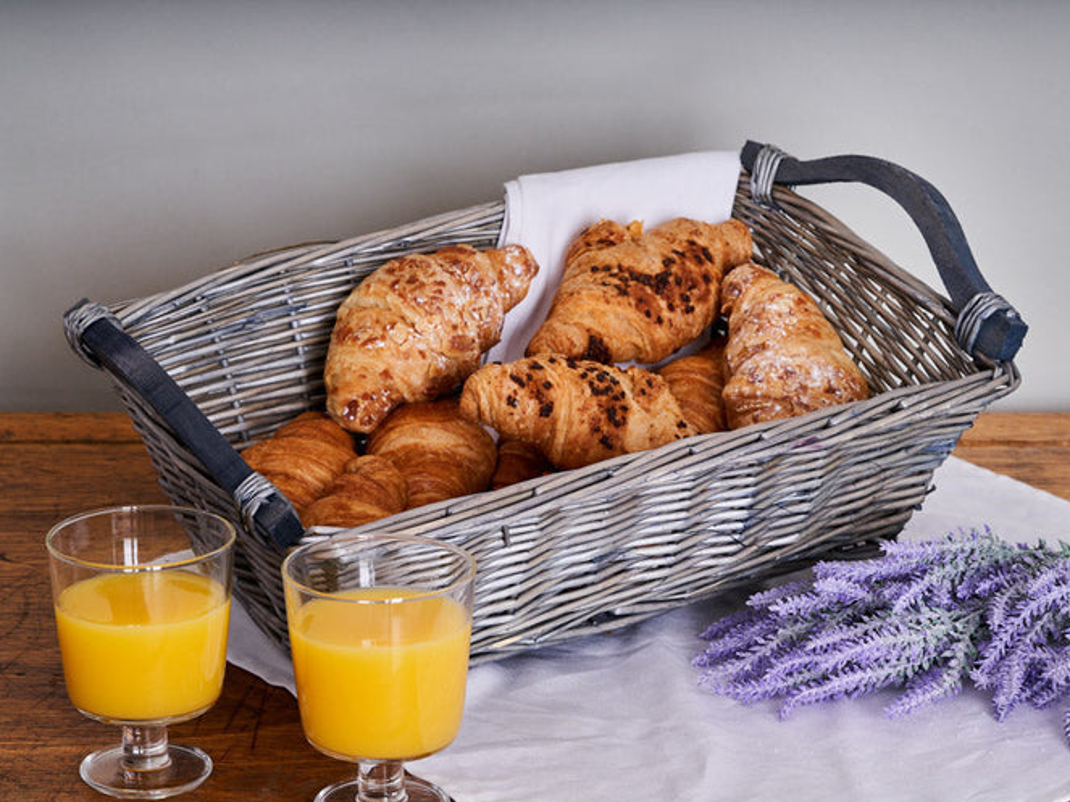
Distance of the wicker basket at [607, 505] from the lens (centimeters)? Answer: Estimated at 94.1 cm.
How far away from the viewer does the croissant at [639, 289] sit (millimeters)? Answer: Looks like 1136 mm.
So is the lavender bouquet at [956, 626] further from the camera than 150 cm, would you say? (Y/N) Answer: N.
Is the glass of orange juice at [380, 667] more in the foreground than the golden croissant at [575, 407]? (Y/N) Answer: Y.
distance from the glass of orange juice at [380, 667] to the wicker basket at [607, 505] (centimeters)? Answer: Best guess: 15.5 cm.
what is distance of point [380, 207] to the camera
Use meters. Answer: Point [380, 207] sits about 1.327 m away.
